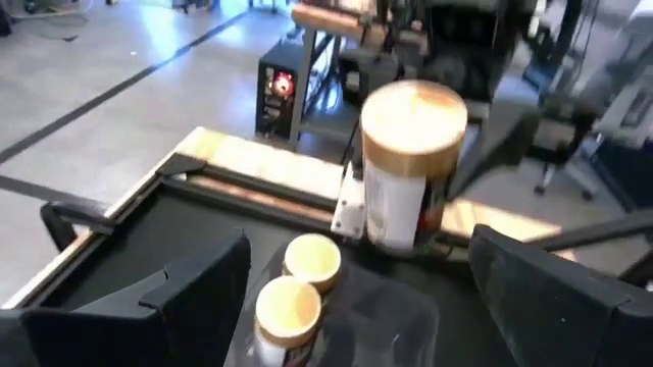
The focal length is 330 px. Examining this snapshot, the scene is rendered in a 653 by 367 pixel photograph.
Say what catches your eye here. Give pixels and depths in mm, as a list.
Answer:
- held jar (413,164): 179 mm

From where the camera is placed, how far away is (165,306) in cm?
6.0

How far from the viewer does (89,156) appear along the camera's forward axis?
1.72 m

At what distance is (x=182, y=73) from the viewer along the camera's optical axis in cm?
259.1

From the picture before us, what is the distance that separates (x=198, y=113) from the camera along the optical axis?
7.232ft

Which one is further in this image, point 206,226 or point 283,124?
point 283,124

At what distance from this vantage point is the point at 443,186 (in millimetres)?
199

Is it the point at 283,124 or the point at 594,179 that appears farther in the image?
the point at 594,179

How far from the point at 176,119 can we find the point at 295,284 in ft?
6.89

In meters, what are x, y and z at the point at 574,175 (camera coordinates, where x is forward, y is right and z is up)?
(2.508, 1.884, 0.082)

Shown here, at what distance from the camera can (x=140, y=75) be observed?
2474 millimetres

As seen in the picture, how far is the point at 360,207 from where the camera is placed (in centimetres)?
55.6

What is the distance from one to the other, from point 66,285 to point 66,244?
0.10m

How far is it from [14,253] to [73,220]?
123.9 cm

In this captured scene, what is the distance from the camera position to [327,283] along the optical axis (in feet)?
1.08

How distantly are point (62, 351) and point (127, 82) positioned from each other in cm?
284.1

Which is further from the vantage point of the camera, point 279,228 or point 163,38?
point 163,38

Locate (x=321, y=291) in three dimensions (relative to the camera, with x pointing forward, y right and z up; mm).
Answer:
(332, -8, -105)
